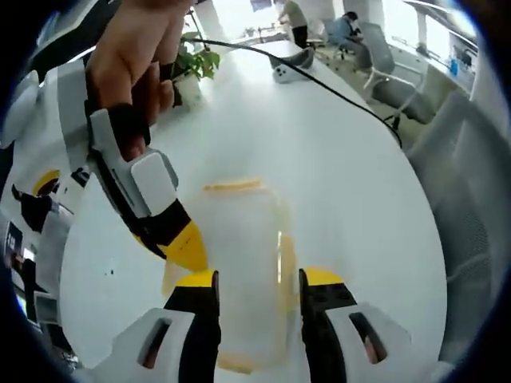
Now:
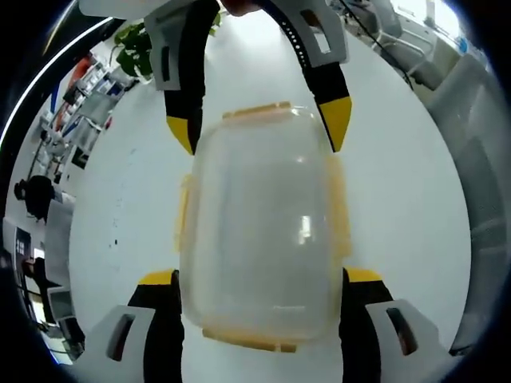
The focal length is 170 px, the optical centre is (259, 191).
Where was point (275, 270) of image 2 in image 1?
[246, 316]
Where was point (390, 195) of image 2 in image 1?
[354, 257]
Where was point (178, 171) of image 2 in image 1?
hidden
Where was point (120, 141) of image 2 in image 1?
hidden
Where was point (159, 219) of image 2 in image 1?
[152, 261]
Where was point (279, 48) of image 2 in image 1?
[270, 99]
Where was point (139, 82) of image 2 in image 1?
hidden
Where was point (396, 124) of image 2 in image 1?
[371, 184]
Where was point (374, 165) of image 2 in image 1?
[341, 229]
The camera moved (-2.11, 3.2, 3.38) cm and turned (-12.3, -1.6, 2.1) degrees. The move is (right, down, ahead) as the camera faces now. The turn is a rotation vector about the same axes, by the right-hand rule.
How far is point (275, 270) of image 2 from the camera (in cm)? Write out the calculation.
Match in image 1: (246, 316)
Lens distortion: too large to triangulate
Depth: about 15.8 cm
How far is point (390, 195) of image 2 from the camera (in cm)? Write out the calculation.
Match in image 1: (354, 257)
Lens distortion: too large to triangulate
Depth: about 14.3 cm
